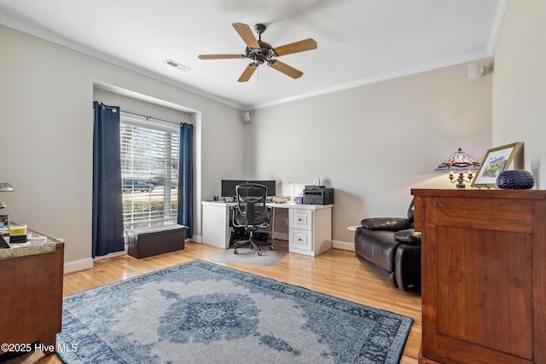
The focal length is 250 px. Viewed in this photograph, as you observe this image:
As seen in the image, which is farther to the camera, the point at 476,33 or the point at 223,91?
the point at 223,91

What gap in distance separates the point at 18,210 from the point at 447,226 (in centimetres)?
372

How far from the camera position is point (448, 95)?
129 inches

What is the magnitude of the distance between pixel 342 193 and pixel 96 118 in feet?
12.1

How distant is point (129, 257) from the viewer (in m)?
3.58

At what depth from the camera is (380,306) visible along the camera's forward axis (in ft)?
7.12

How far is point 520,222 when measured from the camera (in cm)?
106

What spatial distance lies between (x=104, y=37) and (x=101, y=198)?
1954 millimetres

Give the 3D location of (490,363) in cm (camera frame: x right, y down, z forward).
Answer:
(97, 81, 112)

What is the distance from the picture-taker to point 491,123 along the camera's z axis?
3.01 meters

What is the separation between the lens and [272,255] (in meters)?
3.72

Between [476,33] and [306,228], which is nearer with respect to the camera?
[476,33]

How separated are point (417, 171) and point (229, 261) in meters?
2.85

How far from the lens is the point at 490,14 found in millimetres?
2359

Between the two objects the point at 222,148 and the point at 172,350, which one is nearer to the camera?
the point at 172,350

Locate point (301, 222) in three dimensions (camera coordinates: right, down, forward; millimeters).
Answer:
(432, 619, 3814)

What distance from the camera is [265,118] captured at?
5.12 meters

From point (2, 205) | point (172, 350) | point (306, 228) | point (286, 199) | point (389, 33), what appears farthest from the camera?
point (286, 199)

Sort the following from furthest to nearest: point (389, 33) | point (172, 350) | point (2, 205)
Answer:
point (389, 33) > point (2, 205) > point (172, 350)

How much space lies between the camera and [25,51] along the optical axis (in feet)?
8.64

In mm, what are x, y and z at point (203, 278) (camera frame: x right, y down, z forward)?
(-762, 1057, 2766)

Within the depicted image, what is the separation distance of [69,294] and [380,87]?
453 cm

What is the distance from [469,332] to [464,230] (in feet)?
1.54
